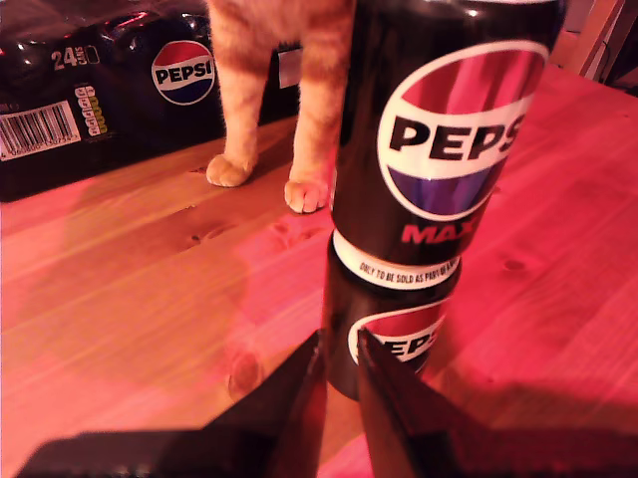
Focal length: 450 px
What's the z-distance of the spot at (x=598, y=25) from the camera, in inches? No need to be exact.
About 28 inches.

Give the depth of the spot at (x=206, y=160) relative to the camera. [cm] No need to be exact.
About 44 centimetres.

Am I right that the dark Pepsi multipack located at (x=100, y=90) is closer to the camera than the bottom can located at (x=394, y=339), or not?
Nope.

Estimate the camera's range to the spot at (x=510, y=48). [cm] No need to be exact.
That's 12 centimetres.

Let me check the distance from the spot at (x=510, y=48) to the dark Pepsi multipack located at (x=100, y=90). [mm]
~353 millimetres

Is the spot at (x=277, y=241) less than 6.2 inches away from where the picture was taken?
Nope.

